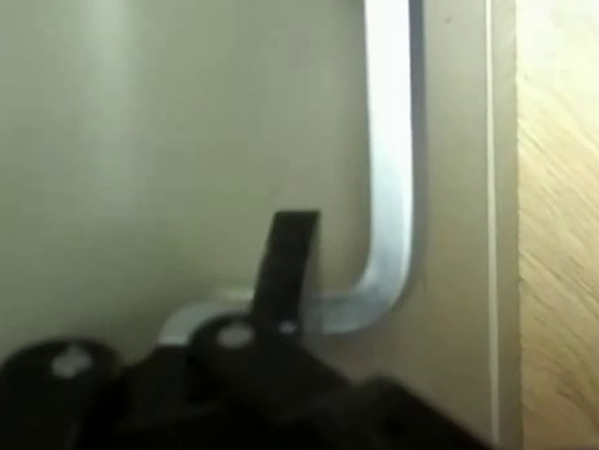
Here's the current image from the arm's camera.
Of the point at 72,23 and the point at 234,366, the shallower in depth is the point at 234,366.
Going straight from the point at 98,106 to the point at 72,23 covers 14 millimetres.
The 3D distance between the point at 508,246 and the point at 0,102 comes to 265 millimetres.
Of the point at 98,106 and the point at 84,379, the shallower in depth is the point at 84,379.
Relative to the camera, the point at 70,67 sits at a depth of 146 millimetres.
